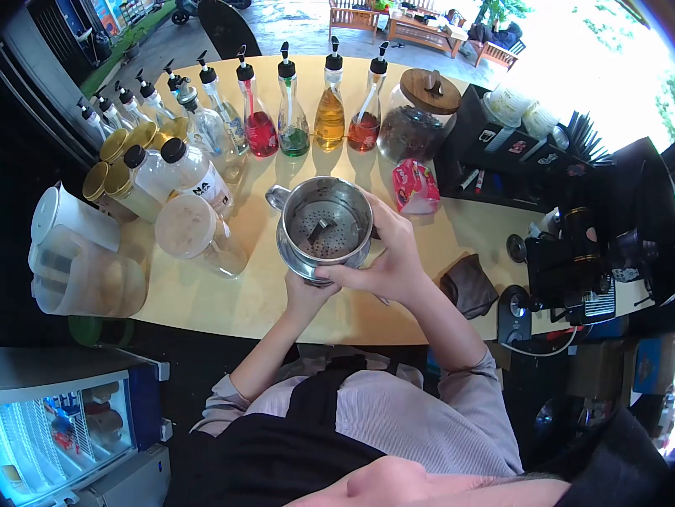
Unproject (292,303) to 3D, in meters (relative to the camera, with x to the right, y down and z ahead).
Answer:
(-0.074, 0.083, 0.421)

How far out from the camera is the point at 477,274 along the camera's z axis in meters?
0.53

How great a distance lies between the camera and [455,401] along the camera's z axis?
0.29 meters

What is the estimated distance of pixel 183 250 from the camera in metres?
0.30

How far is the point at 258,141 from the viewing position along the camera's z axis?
50.9 centimetres

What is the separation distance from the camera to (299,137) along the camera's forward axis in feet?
1.70

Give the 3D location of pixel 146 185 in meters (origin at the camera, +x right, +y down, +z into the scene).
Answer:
(-0.356, -0.131, 0.376)

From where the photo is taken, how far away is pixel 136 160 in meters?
0.31

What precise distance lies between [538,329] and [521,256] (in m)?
0.20

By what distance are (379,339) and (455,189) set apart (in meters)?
0.37

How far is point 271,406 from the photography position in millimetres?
266

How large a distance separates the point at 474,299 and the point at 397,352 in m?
0.24

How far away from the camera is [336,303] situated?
50.7 centimetres

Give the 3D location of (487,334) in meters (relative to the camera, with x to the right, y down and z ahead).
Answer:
(0.348, 0.183, 0.506)

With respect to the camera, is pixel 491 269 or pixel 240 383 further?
pixel 491 269

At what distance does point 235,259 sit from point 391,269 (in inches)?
14.17

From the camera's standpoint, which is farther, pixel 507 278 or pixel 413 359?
pixel 413 359

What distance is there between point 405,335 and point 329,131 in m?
0.46

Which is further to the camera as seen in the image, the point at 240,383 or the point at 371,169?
the point at 371,169

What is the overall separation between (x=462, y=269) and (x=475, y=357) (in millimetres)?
242

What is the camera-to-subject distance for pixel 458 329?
301 mm
